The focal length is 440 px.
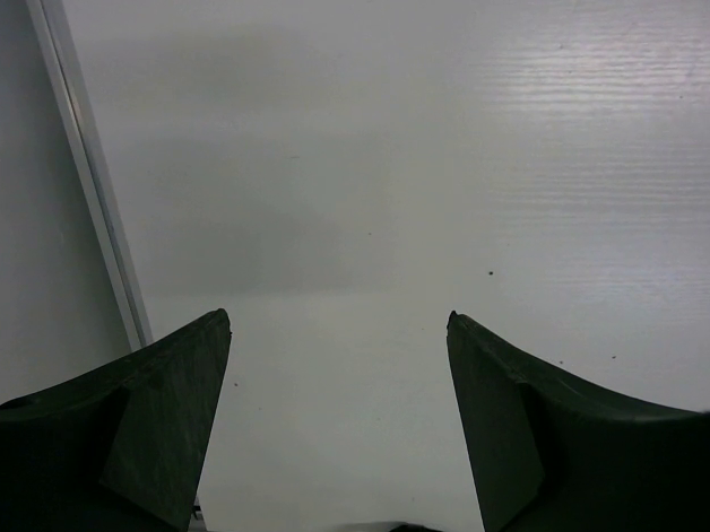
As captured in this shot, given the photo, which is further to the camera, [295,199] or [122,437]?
[295,199]

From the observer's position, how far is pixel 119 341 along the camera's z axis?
0.370 meters

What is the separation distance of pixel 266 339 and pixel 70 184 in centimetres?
17.9

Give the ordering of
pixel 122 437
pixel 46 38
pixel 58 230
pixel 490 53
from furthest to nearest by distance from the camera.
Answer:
pixel 58 230
pixel 46 38
pixel 490 53
pixel 122 437

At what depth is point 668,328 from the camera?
0.285 metres

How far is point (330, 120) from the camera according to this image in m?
0.260

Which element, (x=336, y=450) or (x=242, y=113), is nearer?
(x=242, y=113)

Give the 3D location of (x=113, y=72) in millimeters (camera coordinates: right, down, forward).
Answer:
(-144, -115, 263)

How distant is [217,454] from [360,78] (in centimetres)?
32.1

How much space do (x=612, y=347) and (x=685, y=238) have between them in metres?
0.083

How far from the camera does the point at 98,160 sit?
287mm

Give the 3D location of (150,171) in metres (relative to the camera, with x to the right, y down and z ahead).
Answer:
(-0.132, -0.061, 0.285)

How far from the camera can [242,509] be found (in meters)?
0.401

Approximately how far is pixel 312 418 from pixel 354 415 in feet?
0.112

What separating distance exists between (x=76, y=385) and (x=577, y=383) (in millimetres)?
98

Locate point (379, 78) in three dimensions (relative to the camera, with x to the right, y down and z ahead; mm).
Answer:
(14, -105, 248)

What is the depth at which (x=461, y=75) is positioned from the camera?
0.795 ft

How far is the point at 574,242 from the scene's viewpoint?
10.67 inches

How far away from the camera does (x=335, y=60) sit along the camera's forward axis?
0.247 m

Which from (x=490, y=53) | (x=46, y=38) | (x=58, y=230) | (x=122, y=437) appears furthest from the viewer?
(x=58, y=230)

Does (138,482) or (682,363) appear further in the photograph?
(682,363)

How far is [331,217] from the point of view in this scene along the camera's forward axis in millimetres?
284

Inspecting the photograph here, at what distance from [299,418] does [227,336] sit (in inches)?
8.94
